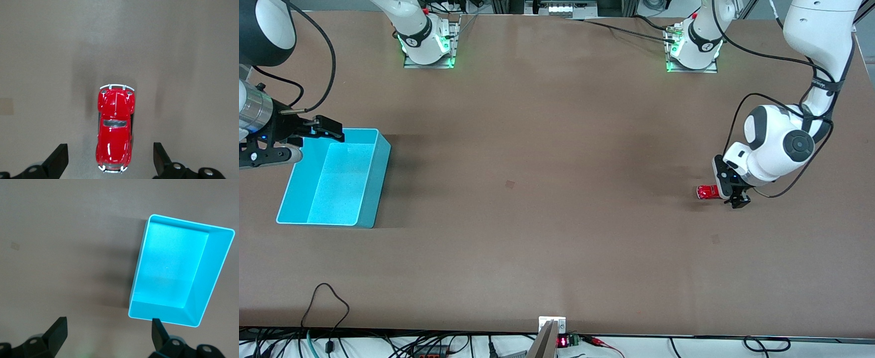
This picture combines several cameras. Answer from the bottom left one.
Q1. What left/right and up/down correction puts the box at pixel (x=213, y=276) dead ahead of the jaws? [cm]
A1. right: 29.9; up: 0.6

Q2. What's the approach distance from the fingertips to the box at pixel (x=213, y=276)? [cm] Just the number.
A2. 27.6

